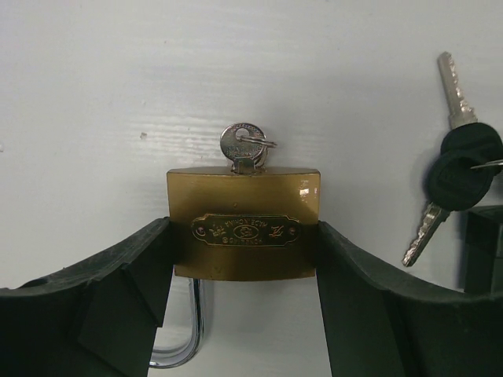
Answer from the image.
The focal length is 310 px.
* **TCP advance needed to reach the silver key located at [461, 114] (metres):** 0.040
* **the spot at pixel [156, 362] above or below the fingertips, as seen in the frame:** below
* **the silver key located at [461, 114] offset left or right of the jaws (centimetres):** right 10.3
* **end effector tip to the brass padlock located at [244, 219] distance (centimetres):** 2.0
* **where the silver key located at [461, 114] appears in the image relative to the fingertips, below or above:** above
